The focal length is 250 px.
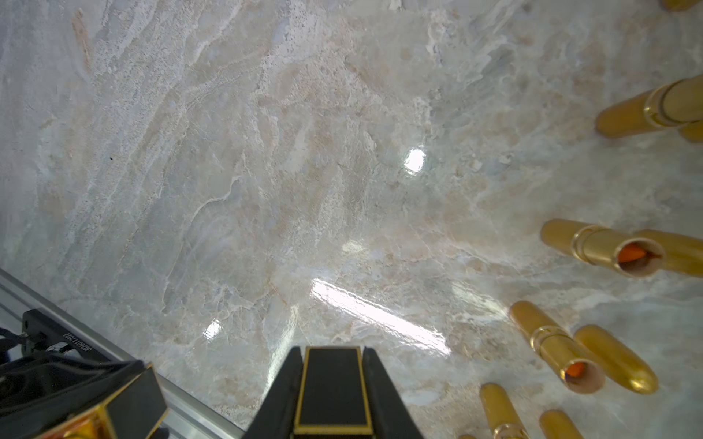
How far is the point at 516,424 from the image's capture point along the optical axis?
5.89 inches

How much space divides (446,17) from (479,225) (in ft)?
0.43

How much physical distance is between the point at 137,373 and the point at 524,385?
0.761ft

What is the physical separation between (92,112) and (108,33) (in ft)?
0.25

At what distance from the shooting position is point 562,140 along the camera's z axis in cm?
15.2

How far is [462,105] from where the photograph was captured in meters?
0.17

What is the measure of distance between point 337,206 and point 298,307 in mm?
91

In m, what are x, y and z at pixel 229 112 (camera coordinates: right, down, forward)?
(-0.093, -0.088, 0.215)

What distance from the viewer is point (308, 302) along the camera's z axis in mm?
214

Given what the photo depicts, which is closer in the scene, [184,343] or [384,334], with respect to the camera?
[384,334]

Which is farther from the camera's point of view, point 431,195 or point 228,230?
point 228,230

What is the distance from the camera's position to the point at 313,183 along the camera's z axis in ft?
0.66

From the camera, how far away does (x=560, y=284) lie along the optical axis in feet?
0.53

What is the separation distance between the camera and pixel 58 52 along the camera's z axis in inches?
10.50

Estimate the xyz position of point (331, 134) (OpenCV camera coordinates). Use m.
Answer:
(-0.004, -0.062, 0.192)

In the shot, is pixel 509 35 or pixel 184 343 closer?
pixel 509 35

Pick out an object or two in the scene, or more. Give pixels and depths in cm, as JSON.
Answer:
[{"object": "cap", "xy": [333, 387], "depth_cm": 7.2}]

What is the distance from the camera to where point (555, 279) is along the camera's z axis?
0.529ft
